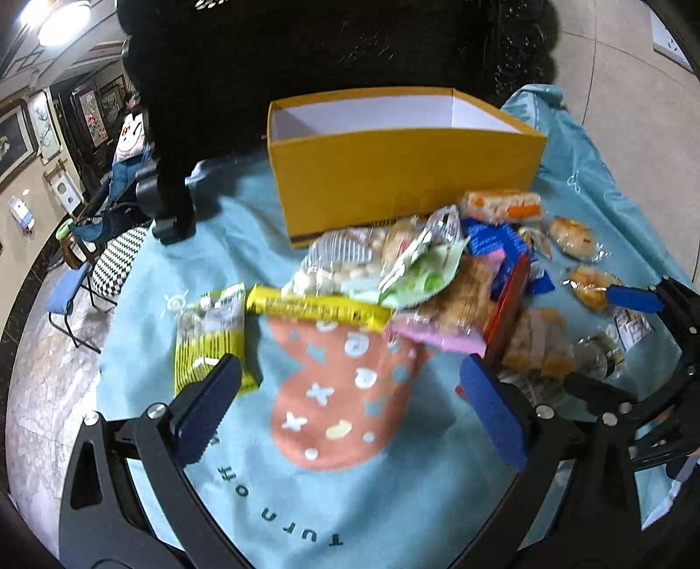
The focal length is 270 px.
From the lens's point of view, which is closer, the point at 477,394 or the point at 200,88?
the point at 477,394

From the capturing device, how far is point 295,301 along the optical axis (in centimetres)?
21.6

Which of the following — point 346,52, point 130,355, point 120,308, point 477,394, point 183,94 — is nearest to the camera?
point 477,394

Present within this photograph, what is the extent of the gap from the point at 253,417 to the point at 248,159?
16.76 inches

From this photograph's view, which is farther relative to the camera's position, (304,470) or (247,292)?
(247,292)

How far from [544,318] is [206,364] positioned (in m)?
0.268

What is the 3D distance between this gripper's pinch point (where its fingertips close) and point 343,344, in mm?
83

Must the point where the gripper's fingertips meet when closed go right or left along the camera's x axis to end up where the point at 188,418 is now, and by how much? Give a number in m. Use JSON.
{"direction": "left", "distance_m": 0.049}

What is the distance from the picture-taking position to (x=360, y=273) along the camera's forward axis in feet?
0.666

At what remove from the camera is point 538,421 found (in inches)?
2.30

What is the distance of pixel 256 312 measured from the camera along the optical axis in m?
0.224

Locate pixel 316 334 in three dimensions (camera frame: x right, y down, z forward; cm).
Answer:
(-2.8, 4.6, 21.7)

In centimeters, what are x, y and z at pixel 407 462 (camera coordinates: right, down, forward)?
(3.9, 12.2, 14.5)

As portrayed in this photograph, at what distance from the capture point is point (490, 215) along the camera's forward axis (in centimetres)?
23.0

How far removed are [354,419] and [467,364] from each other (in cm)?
9.9

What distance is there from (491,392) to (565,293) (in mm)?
237

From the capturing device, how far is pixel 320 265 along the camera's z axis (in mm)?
213

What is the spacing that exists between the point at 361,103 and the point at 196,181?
1.053ft

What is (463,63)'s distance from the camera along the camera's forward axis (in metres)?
0.385

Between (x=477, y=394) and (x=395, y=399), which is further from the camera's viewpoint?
(x=395, y=399)

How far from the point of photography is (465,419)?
16.2 cm

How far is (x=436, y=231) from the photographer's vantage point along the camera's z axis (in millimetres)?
237

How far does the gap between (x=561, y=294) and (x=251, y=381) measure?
0.313 metres

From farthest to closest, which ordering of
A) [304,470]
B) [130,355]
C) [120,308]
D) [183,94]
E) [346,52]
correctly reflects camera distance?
[346,52] > [183,94] > [120,308] > [130,355] > [304,470]

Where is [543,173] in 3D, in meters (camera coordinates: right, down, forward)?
(0.371, -0.199, 0.388)

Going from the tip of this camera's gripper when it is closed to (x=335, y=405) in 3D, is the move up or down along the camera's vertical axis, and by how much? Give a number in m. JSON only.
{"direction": "down", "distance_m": 0.058}

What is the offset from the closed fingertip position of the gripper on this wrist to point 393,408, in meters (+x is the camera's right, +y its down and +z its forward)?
(0.029, 0.052, 0.032)
